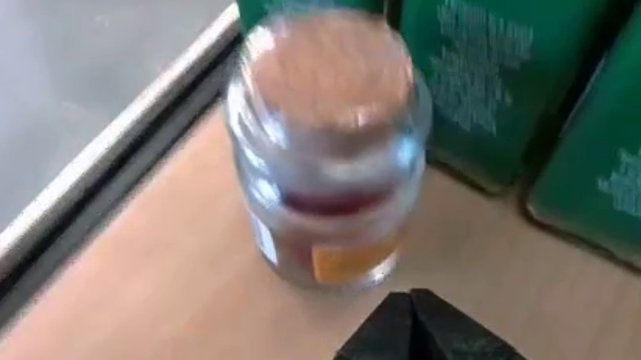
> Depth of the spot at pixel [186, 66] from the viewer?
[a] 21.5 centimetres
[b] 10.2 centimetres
[a] 21.5 centimetres
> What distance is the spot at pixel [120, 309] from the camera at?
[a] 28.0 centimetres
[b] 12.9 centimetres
[b] 12.9 centimetres
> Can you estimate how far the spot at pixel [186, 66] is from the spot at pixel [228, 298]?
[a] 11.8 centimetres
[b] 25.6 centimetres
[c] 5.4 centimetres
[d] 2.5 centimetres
[a] 11.8 centimetres
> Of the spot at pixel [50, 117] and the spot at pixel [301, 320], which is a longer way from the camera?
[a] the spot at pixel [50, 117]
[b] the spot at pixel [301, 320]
[a] the spot at pixel [50, 117]
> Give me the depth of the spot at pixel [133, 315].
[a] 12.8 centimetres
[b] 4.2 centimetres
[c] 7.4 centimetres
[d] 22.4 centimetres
[a] 12.8 centimetres
